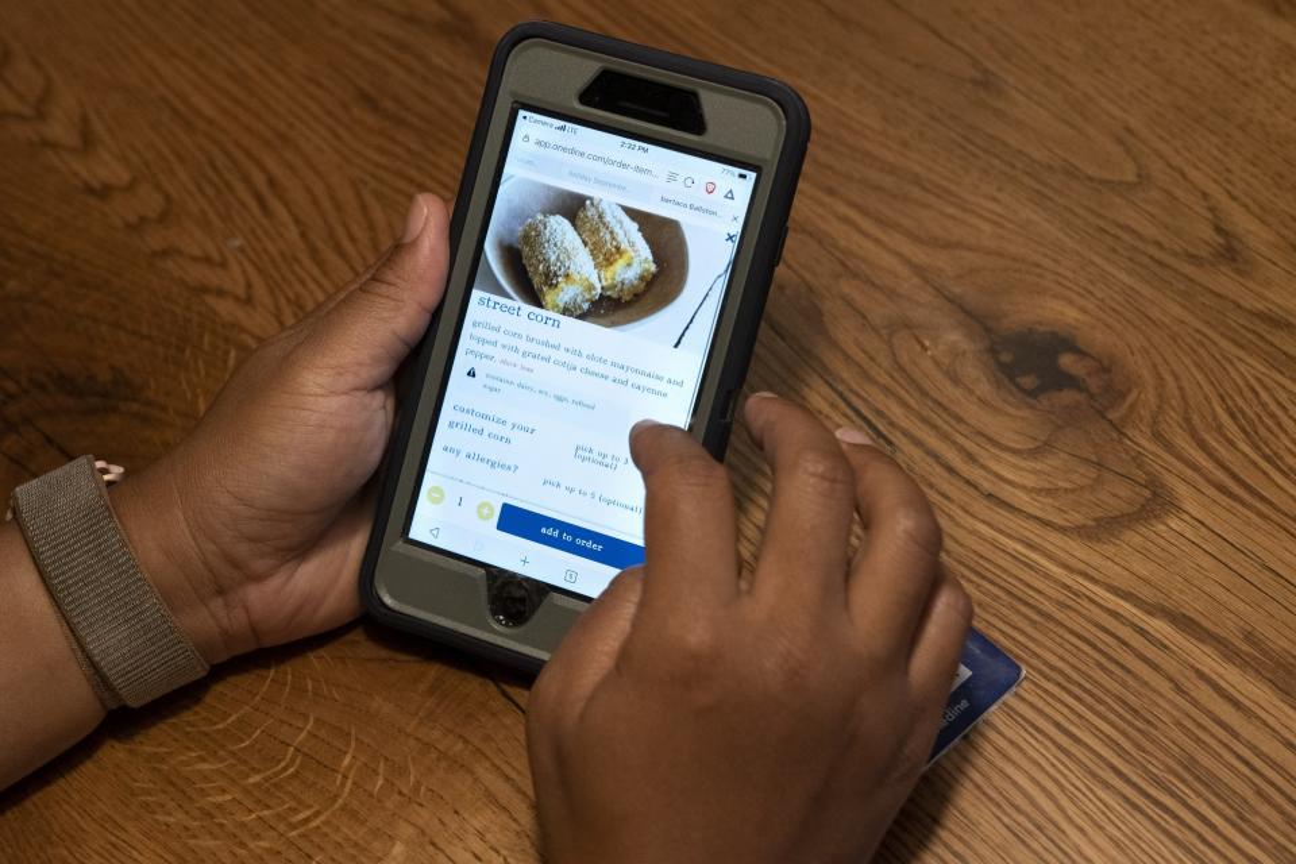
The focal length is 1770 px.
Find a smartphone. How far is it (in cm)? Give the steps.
Position in the image: (577, 331)
Edges: (452, 644), (685, 61)
Size in pixels = √((685 − 452)² + (644 − 61)²) = 628 px
Real size ≈ 16.9 cm
Distance from the camera = focal length × real size ÷ size in pixels = 1770 × 16.9 ÷ 628 = 47.6 cm
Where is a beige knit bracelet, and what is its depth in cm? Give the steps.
Position in the image: (103, 589)
Edges: (43, 475), (157, 697)
Size in pixels = √((157 − 43)² + (697 − 475)²) = 250 px
Real size ≈ 6.6 cm
Distance from the camera = focal length × real size ÷ size in pixels = 1770 × 6.6 ÷ 250 = 46.7 cm
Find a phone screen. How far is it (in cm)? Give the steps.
Position in the image: (577, 346)
Edges: (504, 569), (645, 139)
Size in pixels = √((645 − 504)² + (569 − 139)²) = 453 px
Real size ≈ 12.1 cm
Distance from the camera = focal length × real size ÷ size in pixels = 1770 × 12.1 ÷ 453 = 47.3 cm
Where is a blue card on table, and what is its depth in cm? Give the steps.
Position in the image: (975, 689)
Edges: (929, 764), (998, 647)
Size in pixels = √((998 − 929)² + (764 − 647)²) = 136 px
Real size ≈ 3.6 cm
Distance from the camera = focal length × real size ÷ size in pixels = 1770 × 3.6 ÷ 136 = 46.9 cm
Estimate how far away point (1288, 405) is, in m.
0.50
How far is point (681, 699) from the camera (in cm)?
39.0
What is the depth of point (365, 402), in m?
0.48
